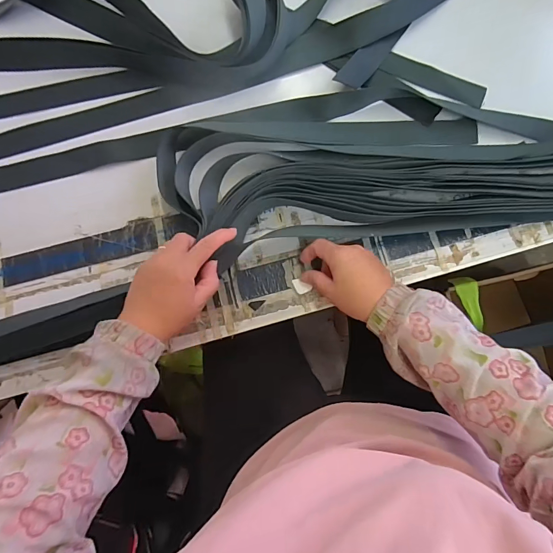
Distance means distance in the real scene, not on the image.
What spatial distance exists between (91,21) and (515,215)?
0.664 m

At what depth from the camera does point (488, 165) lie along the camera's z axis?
463 millimetres

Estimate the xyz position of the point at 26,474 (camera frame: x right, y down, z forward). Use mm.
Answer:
(-184, 145, 314)

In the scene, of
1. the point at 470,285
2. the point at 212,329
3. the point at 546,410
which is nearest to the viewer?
the point at 546,410

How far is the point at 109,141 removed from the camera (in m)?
0.529

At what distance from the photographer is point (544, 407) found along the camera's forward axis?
0.965ft

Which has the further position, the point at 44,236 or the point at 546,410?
the point at 44,236

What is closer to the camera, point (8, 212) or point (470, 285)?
point (8, 212)

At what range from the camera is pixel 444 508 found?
0.780 feet

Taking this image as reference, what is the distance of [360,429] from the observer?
41.3 centimetres

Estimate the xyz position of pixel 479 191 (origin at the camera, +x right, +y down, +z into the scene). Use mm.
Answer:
(278, -117, 471)

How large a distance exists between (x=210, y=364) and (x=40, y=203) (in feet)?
1.048

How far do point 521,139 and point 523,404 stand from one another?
1.165ft

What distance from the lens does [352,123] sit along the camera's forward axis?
0.501m

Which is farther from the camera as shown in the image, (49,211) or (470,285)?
(470,285)

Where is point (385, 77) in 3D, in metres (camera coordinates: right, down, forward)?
(0.160, -0.291, 0.505)

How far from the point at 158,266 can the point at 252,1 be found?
1.167ft

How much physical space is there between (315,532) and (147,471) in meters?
0.587

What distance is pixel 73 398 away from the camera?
339mm

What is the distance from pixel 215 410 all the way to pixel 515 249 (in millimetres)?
479

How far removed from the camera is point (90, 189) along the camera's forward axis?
0.518 m

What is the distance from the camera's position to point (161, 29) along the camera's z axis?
51.2 cm

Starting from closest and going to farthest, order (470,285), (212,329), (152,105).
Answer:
(212,329)
(152,105)
(470,285)
